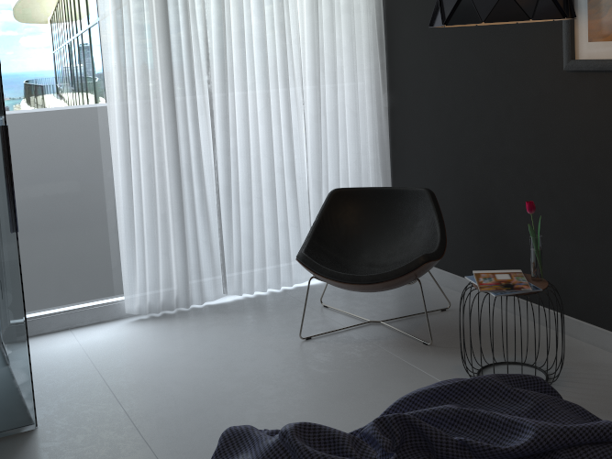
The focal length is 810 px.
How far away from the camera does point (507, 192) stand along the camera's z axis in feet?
14.4

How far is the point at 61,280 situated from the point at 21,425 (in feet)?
4.41

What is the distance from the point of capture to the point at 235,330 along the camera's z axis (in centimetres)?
451

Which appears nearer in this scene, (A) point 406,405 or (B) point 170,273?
(A) point 406,405

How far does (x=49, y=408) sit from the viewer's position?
3.67 m

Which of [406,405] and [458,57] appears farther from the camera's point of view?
[458,57]

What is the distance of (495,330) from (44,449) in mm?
2266

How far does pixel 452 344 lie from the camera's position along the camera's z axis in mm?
4115

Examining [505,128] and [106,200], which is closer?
[505,128]

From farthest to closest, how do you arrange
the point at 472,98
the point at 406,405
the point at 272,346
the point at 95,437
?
the point at 472,98 > the point at 272,346 > the point at 95,437 > the point at 406,405

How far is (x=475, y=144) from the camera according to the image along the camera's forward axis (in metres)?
4.56

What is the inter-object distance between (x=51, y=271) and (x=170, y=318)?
720mm

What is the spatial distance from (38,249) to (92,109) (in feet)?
2.76

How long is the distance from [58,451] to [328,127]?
8.76ft

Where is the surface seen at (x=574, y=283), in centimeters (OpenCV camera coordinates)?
(133, 26, 405)

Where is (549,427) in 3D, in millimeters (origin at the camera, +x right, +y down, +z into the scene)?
(547, 443, 1874)

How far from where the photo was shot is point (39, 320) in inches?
181

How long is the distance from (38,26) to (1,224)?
1562 mm

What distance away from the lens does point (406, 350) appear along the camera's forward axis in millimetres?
4079

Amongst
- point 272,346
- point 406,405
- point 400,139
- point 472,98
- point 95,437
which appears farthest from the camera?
point 400,139

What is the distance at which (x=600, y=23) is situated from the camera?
3.60 m

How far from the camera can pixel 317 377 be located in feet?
12.6

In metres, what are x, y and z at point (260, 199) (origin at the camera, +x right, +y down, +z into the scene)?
(-0.28, -0.19, 4.99)
